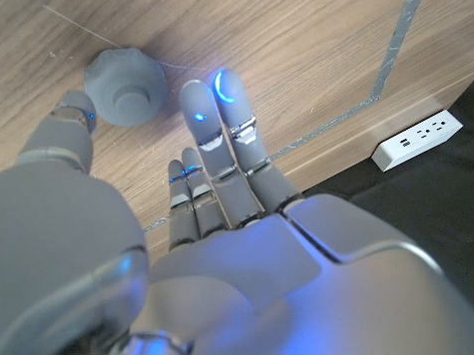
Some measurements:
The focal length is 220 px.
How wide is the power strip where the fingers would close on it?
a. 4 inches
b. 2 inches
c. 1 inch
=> b.
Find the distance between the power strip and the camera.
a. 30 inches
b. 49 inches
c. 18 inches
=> c.
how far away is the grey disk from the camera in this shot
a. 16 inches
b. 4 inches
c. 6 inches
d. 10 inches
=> c.
